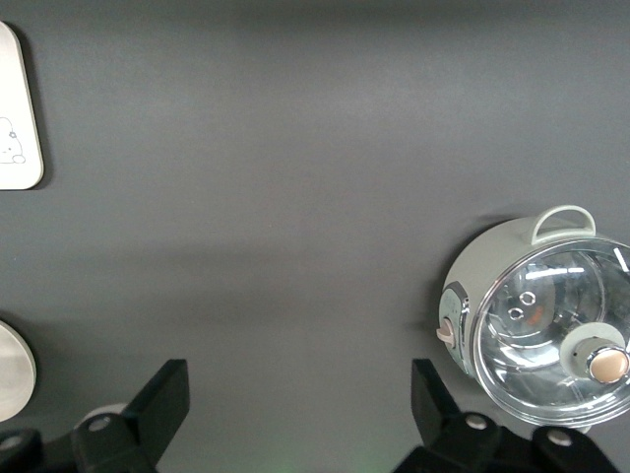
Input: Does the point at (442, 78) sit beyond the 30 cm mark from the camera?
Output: Yes
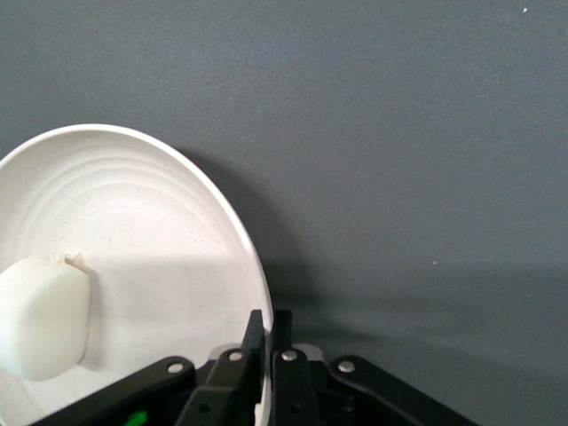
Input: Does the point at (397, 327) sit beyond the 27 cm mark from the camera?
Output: No
